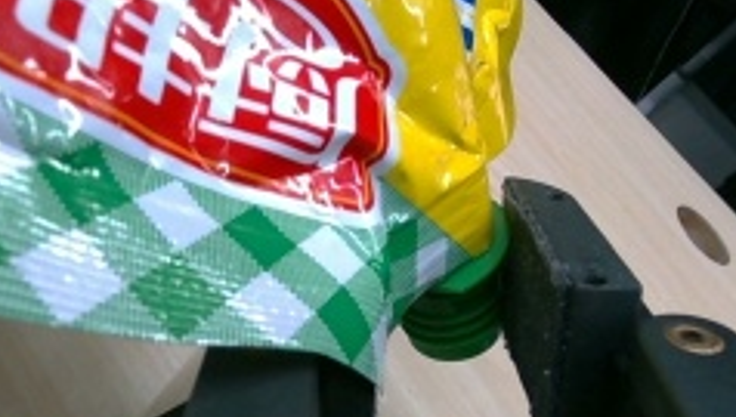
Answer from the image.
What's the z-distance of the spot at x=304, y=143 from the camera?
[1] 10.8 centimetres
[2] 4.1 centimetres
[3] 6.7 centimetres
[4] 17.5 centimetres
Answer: [3] 6.7 centimetres
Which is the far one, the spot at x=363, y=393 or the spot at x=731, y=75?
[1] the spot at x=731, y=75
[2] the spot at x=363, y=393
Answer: [1] the spot at x=731, y=75
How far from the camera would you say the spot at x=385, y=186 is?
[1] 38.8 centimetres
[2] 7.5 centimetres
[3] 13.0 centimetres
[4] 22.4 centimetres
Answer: [2] 7.5 centimetres
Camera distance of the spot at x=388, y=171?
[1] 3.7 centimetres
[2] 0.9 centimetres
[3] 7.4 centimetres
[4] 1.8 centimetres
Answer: [3] 7.4 centimetres
